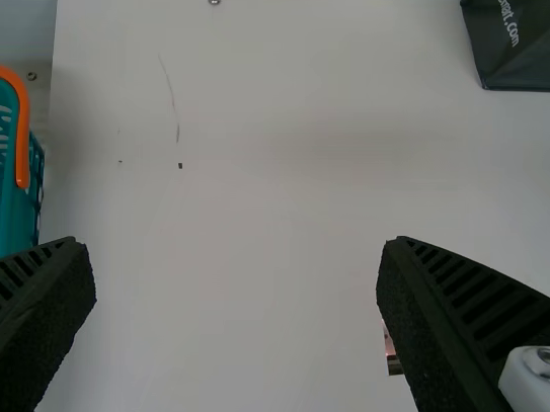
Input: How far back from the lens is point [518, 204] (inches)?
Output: 17.2 in
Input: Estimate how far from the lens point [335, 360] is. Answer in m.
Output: 0.359 m
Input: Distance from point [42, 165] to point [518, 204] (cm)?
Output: 49.5 cm
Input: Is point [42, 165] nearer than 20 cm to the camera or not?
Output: No
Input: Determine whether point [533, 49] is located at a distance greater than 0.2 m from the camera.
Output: Yes
